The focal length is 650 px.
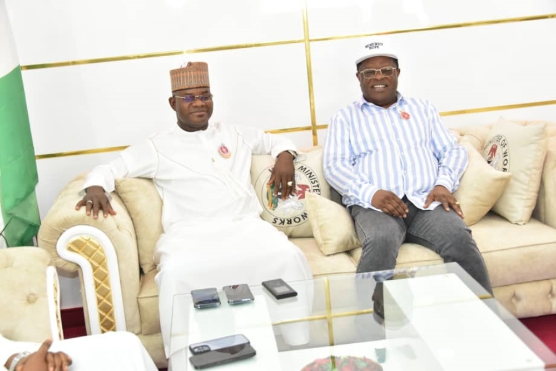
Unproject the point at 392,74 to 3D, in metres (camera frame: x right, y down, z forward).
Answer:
(0.56, -0.54, 3.17)

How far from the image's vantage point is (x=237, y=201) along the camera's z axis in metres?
3.07

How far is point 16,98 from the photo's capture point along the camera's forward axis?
3287 mm

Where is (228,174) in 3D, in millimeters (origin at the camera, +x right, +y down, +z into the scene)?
(-239, -54, 3129)

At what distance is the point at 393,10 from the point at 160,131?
4.72 feet

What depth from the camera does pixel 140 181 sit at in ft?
10.0

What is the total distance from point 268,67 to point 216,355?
2.06 m

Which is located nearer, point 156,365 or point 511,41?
point 156,365

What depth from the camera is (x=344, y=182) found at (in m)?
3.05

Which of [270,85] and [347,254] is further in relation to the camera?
[270,85]

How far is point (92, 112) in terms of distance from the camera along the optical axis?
3529 mm

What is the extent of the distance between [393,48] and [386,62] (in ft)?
1.62

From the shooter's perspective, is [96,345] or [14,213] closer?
[96,345]

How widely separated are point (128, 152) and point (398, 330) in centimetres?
168

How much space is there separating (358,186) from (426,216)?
335 mm

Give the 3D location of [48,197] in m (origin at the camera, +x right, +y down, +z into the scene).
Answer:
(-1.27, 0.06, 3.59)

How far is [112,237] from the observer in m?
2.71

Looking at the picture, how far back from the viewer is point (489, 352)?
5.94 feet

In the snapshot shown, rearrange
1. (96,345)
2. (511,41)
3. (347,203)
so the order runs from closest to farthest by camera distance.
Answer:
1. (96,345)
2. (347,203)
3. (511,41)

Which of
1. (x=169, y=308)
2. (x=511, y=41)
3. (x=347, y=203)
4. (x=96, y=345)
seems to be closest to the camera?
(x=96, y=345)

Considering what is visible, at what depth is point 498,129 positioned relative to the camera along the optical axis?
3.23 m

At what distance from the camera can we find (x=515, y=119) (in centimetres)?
374

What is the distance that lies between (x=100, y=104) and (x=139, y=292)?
1.23 metres
